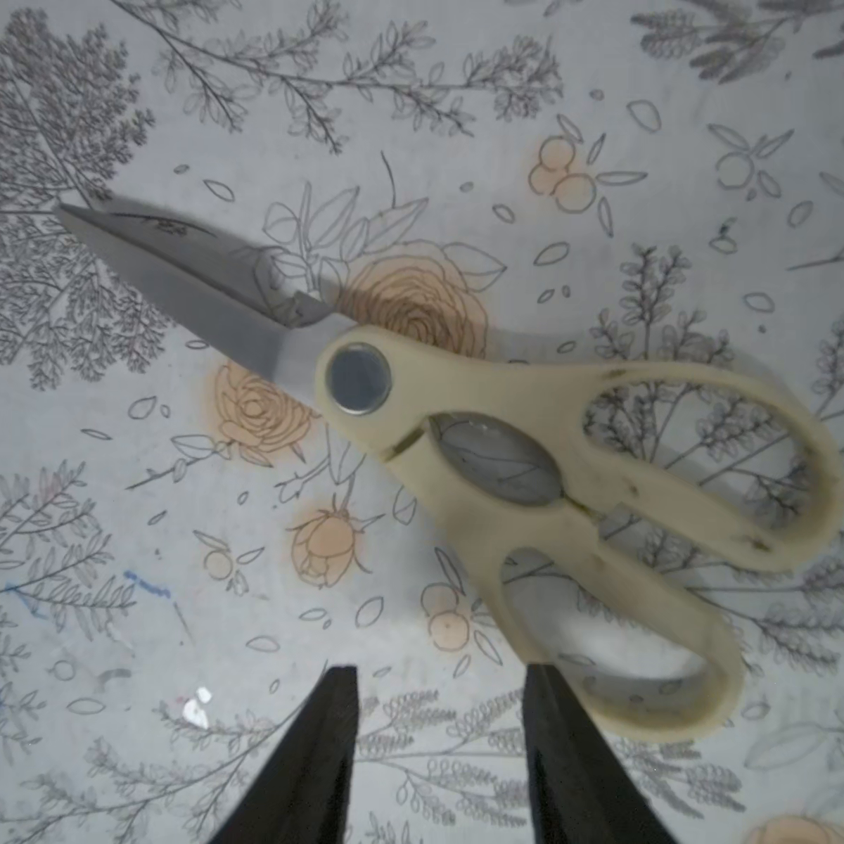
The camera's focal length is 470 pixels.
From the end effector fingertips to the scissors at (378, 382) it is 6.3 cm.
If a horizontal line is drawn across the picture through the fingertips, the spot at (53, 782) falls below it.
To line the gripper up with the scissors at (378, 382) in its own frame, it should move 1.5 cm to the left and 4.6 cm up.
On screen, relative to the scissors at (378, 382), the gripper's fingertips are lower.
